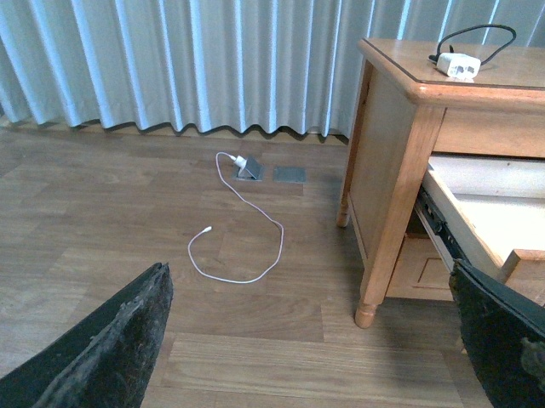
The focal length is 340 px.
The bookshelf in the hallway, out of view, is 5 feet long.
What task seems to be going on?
Possibly opening or closing a drawer

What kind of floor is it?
Brown wood-look floor

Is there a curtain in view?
Yes, a light blue curtain hangs at the back.

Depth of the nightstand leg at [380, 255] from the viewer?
58.2 centimeters from the camera.

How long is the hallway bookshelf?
The hallway bookshelf is 5 feet long.

